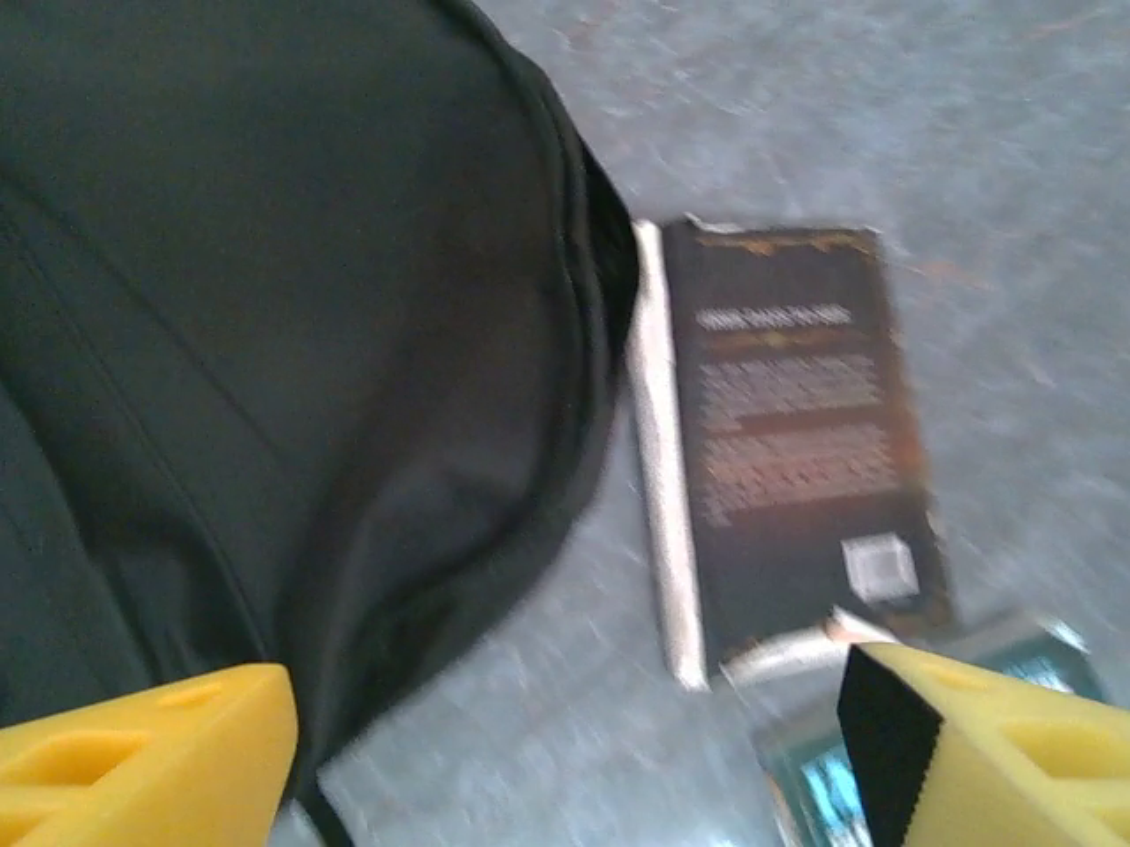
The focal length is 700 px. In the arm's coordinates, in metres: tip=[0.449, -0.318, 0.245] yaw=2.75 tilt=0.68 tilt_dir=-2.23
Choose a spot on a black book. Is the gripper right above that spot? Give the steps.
Black book: at (795, 457)
Going straight down, the gripper lands at: (465, 601)
Error right in the picture ≈ 0.157 m
Error up in the picture ≈ 0.065 m
Picture right, in the arm's axes = (cos(yaw), sin(yaw)) = (cos(2.75), sin(2.75)) = (-0.924, 0.382)
Picture up, in the arm's axes = (-sin(yaw), cos(yaw)) = (-0.382, -0.924)
Move = error right × picture right + error up × picture up = 0.157 × (-0.924, 0.382) + 0.065 × (-0.382, -0.924) = (-0.170, 0.000) m
Goal = tip + move = (0.449, -0.318) + (-0.170, 0.000) = (0.279, -0.318) m
Distance to move = √((-0.170)² + 0.000²) = 0.170 m
Lined up (within 0.02 m)? 0.170 ≥ 0.02, so no
